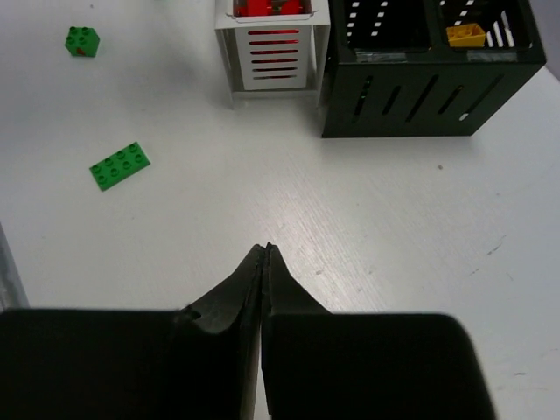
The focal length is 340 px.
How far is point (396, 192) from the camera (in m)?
0.403
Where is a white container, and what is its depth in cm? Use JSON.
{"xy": [275, 54], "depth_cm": 36.2}
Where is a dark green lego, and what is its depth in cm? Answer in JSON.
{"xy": [121, 165], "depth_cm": 40.3}
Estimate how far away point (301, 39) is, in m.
0.343
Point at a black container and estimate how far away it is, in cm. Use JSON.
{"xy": [399, 82], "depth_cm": 32.6}
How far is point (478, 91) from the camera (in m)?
0.340
